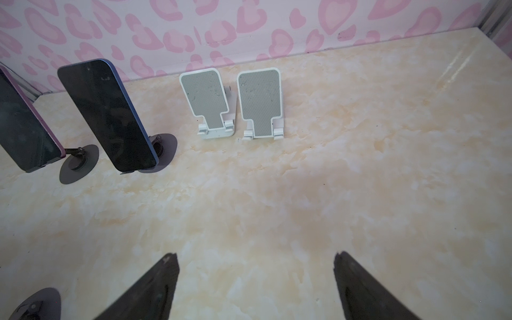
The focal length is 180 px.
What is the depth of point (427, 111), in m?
0.281
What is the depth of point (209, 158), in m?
0.312
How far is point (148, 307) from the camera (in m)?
0.071
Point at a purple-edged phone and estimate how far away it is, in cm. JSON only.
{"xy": [47, 150], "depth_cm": 29.8}
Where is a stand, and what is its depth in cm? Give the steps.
Location: (79, 163)
Endpoints: (76, 148), (81, 178)
Apparent size = sqrt((81 - 76)^2 + (178 - 148)^2) = 30 px
True size: about 6.4 cm
Depth = focal length * true size / apparent size = 180 * 6.4 / 30 = 38.4 cm
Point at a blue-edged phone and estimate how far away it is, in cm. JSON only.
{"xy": [89, 79], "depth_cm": 22.4}
